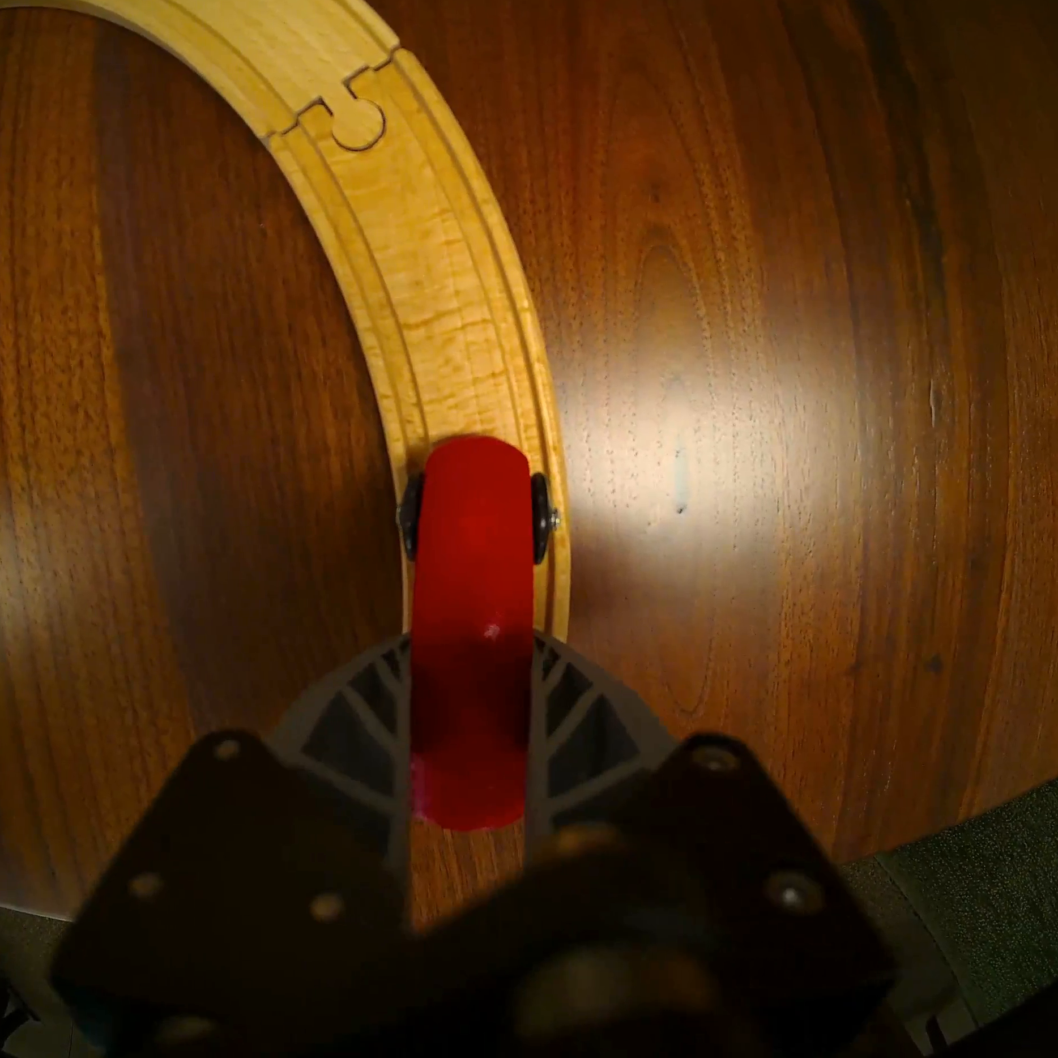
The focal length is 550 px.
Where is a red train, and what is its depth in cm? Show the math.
Pixel: (470, 549)
Edge pixels: (473, 434), (487, 830)
Apparent span = sqrt((487 - 473)**2 + (830 - 434)**2) = 396 px
True span ~ 8.2 cm
Depth = focal length * true span / apparent span = 550 * 8.2 / 396 = 11.4 cm
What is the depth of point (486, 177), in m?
0.129
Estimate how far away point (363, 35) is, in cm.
11.4
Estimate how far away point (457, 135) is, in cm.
11.7
